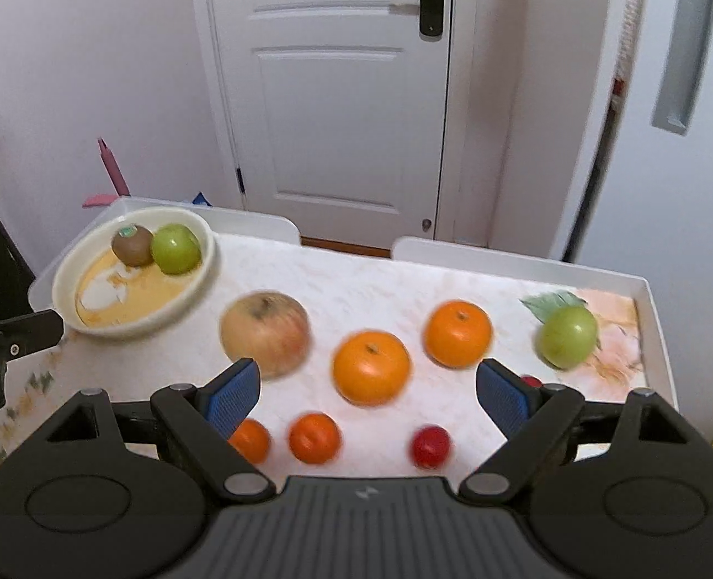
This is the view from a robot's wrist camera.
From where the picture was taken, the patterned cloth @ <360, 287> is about 41 cm away.
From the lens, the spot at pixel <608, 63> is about 28 cm away.
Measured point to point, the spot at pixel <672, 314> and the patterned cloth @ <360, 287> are 44 cm apart.
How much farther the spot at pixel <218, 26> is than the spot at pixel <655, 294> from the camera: 65 cm.
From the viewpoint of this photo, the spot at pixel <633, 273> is 43 cm away.
